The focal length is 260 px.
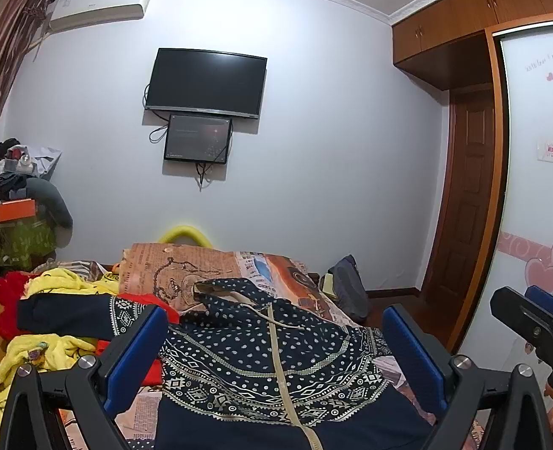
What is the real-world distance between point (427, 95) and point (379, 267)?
166.3 cm

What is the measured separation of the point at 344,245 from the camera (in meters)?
1.950

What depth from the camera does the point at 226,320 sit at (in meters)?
0.593

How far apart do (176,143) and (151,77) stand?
0.483m

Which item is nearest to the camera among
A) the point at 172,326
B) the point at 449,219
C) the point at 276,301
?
the point at 172,326

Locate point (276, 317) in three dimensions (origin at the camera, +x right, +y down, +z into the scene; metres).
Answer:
(0.000, 0.233, 0.632)

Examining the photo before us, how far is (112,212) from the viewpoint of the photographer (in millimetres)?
1469

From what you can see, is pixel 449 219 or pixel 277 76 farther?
pixel 449 219

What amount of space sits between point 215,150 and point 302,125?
618 millimetres

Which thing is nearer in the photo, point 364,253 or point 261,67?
point 261,67

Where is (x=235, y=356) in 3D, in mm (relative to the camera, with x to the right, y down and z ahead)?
(-85, 269, 482)

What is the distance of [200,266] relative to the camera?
2.972 ft

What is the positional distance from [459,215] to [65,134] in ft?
10.144

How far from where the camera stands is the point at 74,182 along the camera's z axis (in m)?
1.347

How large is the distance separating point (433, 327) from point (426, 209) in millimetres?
1063

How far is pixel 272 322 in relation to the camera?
1.991 ft

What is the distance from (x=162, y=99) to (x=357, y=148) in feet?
4.560

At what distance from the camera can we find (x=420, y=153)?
1.986m

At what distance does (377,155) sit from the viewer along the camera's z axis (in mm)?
1872

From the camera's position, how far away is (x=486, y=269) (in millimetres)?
996

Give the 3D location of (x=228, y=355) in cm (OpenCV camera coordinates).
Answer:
(-9.8, 26.7, 48.0)

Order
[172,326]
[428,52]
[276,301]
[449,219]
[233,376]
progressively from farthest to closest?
[449,219] → [428,52] → [276,301] → [172,326] → [233,376]
